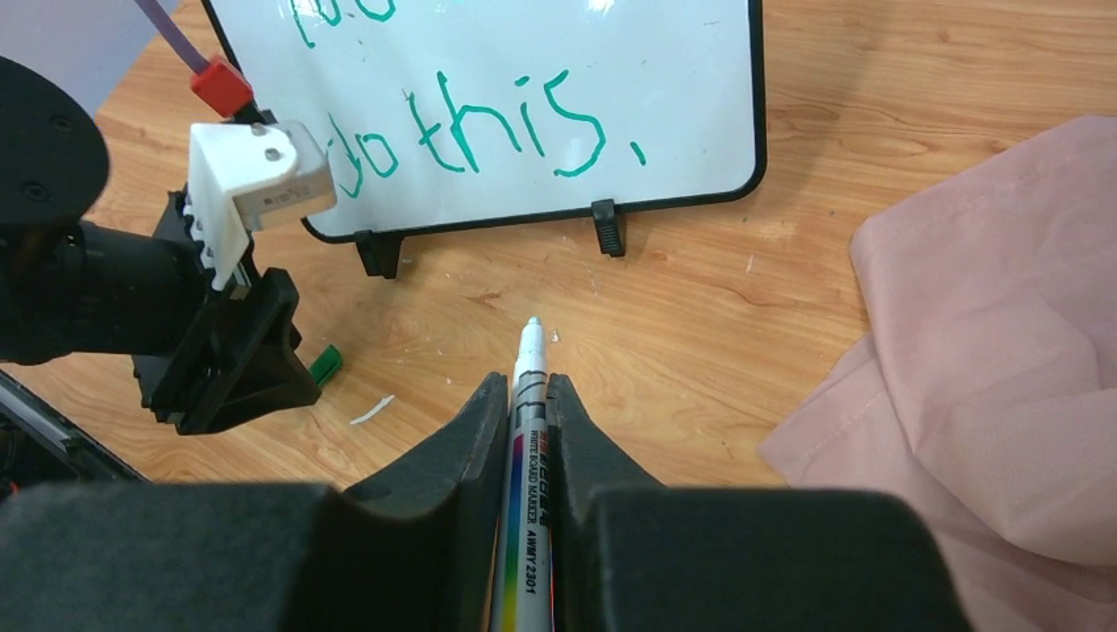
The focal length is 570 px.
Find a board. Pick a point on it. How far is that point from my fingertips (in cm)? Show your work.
Where the fingertips would meet: pixel (531, 387), depth ≈ 14.9 cm
Board: pixel (494, 111), depth ≈ 31.2 cm
Ahead = object depth - fingertip depth = 31.2 - 14.9 = 16.3 cm
Right of the fingertips ≈ -2.7 cm
Down from the fingertips ≈ -13.1 cm
Straight-line distance = √(ahead² + right² + down²) = √(16.3² + (-2.7)² + (-13.1)²) = 21.1 cm
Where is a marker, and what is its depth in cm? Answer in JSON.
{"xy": [522, 582], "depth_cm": 8.8}
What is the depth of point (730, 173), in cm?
29.8
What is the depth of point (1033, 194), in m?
0.269
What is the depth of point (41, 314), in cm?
21.8
